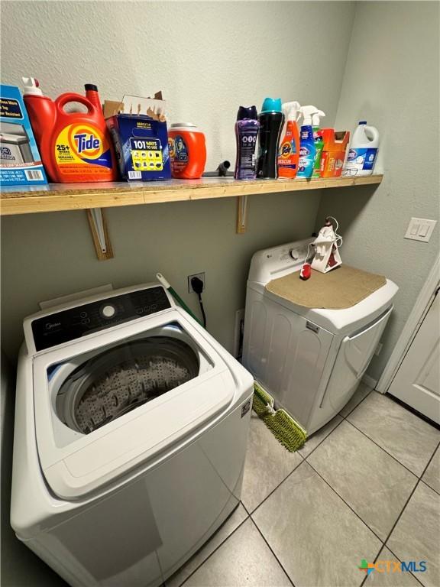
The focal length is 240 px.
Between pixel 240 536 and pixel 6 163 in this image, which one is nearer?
pixel 6 163

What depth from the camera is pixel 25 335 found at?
32.9 inches

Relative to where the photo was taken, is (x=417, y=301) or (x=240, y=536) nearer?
(x=240, y=536)

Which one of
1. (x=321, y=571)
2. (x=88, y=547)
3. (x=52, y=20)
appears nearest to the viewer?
(x=88, y=547)

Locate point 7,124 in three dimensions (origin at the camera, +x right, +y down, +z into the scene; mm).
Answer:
(-545, -434, 603)

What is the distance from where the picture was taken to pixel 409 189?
132 centimetres

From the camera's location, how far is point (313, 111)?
3.68ft

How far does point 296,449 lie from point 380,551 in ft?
1.63

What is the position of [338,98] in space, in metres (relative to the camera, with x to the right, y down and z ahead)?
(0.75, -1.24, 1.50)

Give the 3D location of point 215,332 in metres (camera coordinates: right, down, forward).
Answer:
(-0.03, 0.28, 1.67)

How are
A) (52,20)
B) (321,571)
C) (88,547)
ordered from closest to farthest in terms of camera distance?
(88,547)
(52,20)
(321,571)

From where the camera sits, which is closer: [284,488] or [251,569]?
[251,569]

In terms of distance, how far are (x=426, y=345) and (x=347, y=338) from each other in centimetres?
82

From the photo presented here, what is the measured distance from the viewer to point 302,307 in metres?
1.13

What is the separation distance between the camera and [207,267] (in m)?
1.41

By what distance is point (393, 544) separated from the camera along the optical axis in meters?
1.08

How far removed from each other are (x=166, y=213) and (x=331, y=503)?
169cm

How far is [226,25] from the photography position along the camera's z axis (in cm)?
100

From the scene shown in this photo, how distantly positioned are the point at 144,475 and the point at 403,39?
214cm

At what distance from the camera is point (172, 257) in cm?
126

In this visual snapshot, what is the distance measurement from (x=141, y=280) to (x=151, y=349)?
1.23 ft

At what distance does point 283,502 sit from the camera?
3.96 ft

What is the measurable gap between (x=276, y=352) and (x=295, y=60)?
5.21 feet
